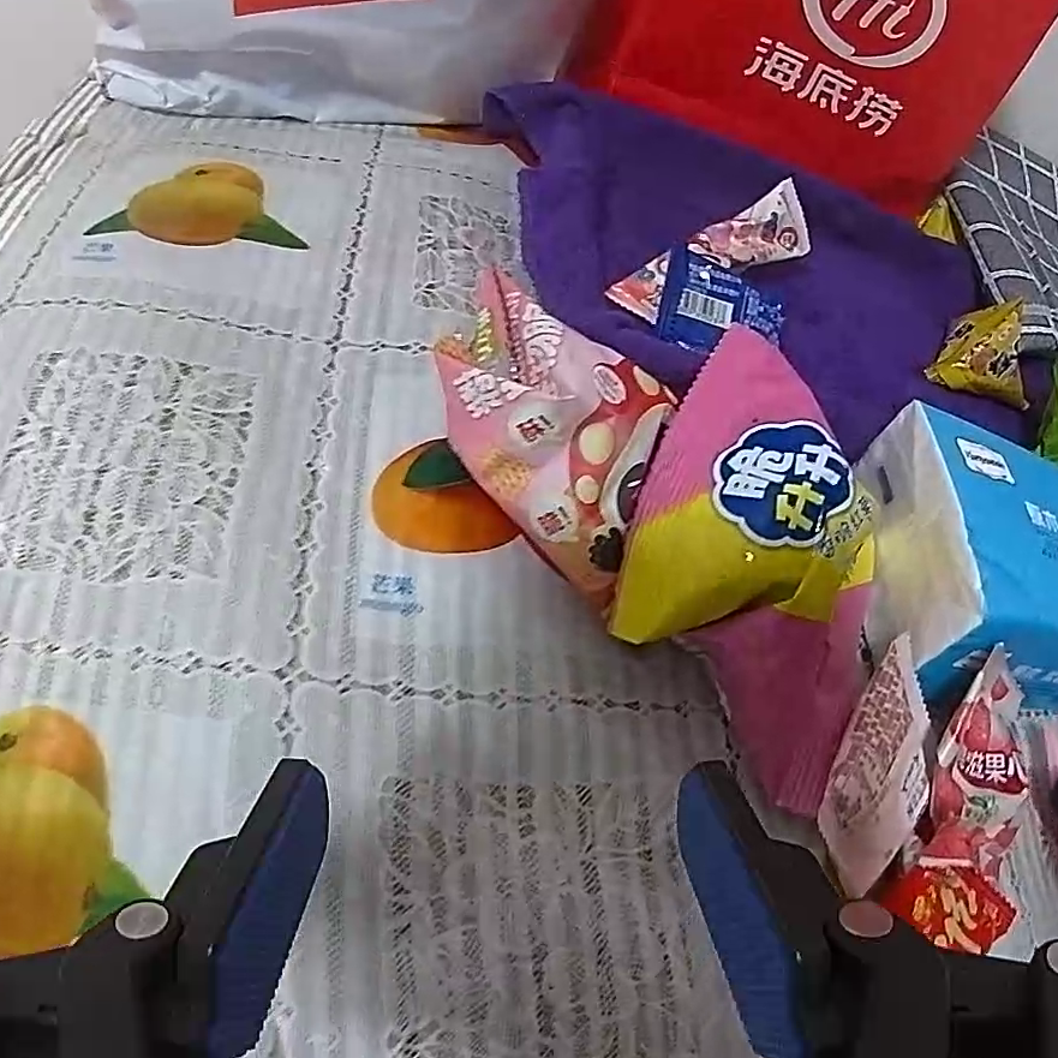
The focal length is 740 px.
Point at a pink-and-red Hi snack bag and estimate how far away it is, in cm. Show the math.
Location: (551, 422)
Edges: (435, 359), (634, 498)
Size in pixels = √((634 - 435)² + (498 - 359)²) = 243 px
Physical size ≈ 6.2 cm
Depth = focal length · physical size / size in pixels = 740 · 6.2 / 243 = 18.9 cm
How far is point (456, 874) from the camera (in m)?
0.165
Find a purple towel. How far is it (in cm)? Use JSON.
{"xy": [625, 183], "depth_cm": 32.9}
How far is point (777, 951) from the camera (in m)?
0.071
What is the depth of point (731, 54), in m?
0.298
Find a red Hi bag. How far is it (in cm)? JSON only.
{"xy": [859, 48], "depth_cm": 28.0}
